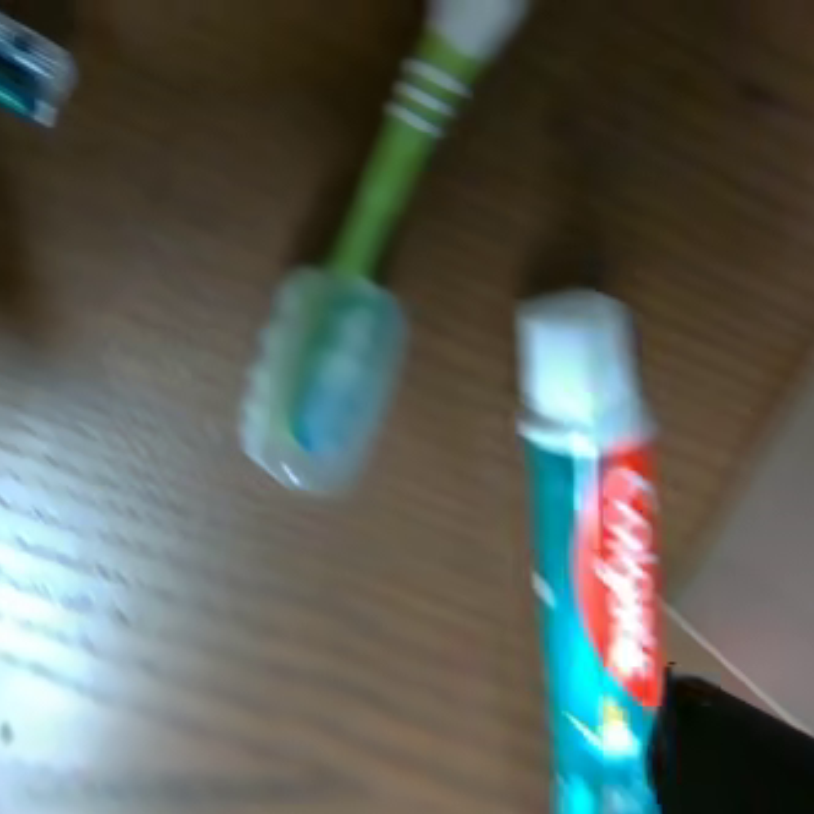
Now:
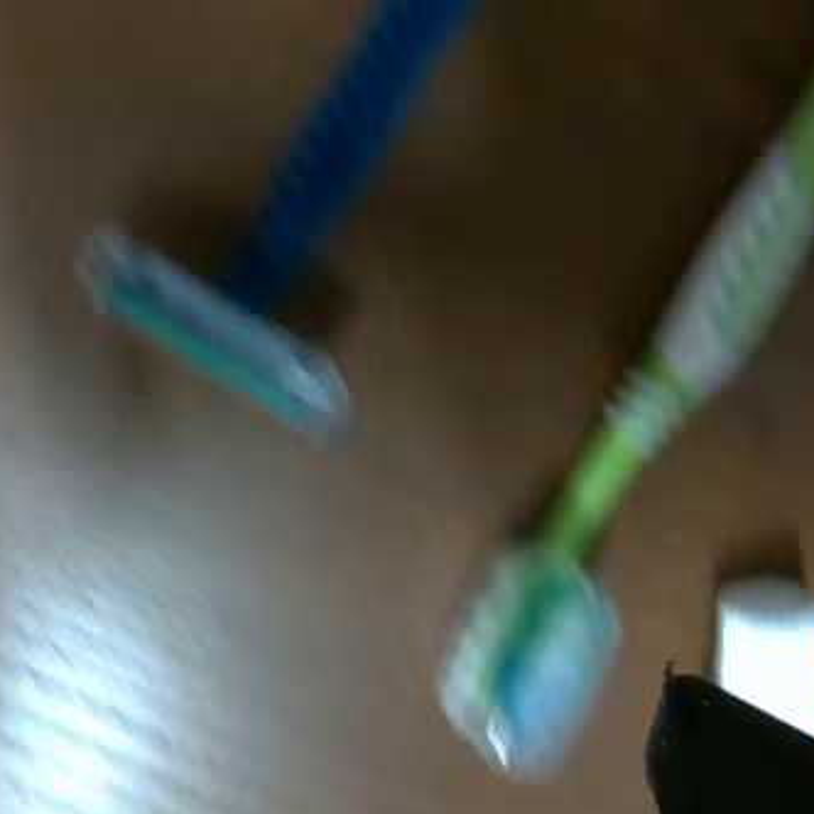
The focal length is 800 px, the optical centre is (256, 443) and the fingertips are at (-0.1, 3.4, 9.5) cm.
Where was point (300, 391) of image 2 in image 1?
[19, 72]
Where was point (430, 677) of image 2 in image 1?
[231, 423]
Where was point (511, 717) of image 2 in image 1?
[304, 442]
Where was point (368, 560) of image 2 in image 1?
[148, 296]
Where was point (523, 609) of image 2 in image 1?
[313, 328]
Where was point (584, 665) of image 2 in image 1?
[375, 367]
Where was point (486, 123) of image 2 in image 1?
out of view
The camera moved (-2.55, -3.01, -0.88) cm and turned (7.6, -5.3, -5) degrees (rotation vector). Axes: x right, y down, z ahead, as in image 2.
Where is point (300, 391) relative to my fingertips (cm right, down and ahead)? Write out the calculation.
Match in image 1: (19, 72)
Lens distortion: small
With the camera's turn undone = (19, 72) rotated by (-7.6, 5.3, 5) degrees = (134, 186)
Disparity in y = 186 - 391 = -205 px
Pixels from centre = 186 - 443 = -257 px
Depth = (focal length * move down - pixels from centre * move ahead) / disparity = (800 * (-3.01) - (-257) * (-0.88)) / (-205) = (-2408 - 226.16) / (-205) = -2634.16 / (-205) = 12.8 cm
Right of the camera = (x - centre x) * depth / focal length = (300 - 256) * 12.8 / 800 = 0.7 cm
Down from the camera = (y - centre y) * depth / focal length = (391 - 443) * 12.8 / 800 = -0.8 cm
From the fingertips = (right, down, depth) - fingertips = (0.7, -0.8, 12.8) - (-0.1, 3.4, 9.5) = (0.8, -4.2, 3.3) cm
Between the fingers? no
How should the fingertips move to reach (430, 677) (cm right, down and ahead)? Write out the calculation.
Match in image 1: (231, 423)
Lens distortion: small
With the camera's turn undone = (231, 423) rotated by (-7.6, 5.3, 5) degrees = (302, 531)
Disparity in y = 531 - 677 = -146 px
Pixels from centre = 531 - 443 = 88 px
Depth = (focal length * move down - pixels from centre * move ahead) / disparity = (800 * (-3.01) - 88 * (-0.88)) / (-146) = (-2408 - (-77.44)) / (-146) = -2330.56 / (-146) = 16.0 cm
Right of the camera = (x - centre x) * depth / focal length = (430 - 256) * 16.0 / 800 = 3.5 cm
Down from the camera = (y - centre y) * depth / focal length = (677 - 443) * 16.0 / 800 = 4.7 cm
From the fingertips = (right, down, depth) - fingertips = (3.5, 4.7, 16.0) - (-0.1, 3.4, 9.5) = (3.6, 1.3, 6.5) cm
Between the fingers? no
